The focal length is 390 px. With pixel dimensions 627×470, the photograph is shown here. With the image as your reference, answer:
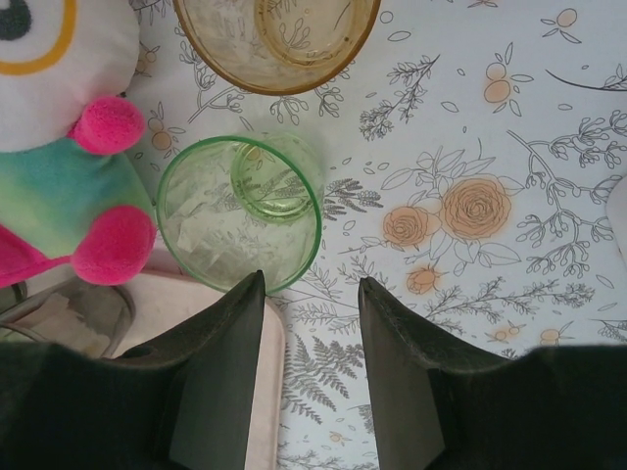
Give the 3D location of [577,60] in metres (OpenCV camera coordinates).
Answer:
(0.130, -0.086, 0.190)

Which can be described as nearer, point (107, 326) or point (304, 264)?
point (304, 264)

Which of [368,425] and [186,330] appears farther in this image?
[368,425]

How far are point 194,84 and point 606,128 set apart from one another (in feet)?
0.739

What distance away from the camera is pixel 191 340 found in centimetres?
8.3

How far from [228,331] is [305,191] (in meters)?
0.154

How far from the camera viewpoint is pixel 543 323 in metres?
0.248

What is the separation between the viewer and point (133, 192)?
21.7 cm

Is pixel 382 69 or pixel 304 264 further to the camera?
pixel 382 69

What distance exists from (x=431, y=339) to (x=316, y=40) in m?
0.173

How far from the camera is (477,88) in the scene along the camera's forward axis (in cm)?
20.1

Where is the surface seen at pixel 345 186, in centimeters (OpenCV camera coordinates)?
(1.8, -2.8, 23.2)

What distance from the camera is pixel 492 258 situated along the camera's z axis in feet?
0.774

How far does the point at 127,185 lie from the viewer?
0.704 ft

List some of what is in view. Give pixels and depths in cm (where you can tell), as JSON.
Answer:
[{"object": "grey glass", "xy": [59, 313]}, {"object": "plush toy", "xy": [59, 147], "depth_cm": 18.6}, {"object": "amber glass", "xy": [275, 50]}, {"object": "tray", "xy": [177, 299], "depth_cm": 27.9}]

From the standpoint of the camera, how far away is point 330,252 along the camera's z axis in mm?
250

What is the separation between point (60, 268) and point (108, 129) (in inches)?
6.33

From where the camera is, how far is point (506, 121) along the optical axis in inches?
8.08
